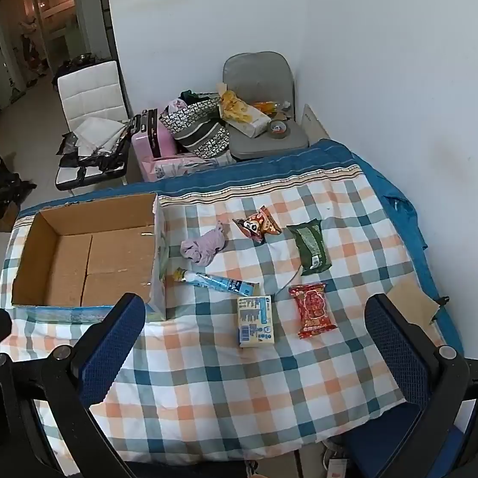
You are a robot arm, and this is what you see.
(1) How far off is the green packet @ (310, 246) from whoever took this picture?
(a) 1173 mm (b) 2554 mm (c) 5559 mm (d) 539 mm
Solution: d
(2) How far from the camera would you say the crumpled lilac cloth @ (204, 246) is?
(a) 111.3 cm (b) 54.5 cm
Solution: b
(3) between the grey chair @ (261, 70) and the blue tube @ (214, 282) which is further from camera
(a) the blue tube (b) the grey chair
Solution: b
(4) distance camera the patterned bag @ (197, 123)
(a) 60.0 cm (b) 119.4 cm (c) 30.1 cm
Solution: b
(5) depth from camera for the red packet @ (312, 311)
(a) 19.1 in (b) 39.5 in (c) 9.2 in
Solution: a
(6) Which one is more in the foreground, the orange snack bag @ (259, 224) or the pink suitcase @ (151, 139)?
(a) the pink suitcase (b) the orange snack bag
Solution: b
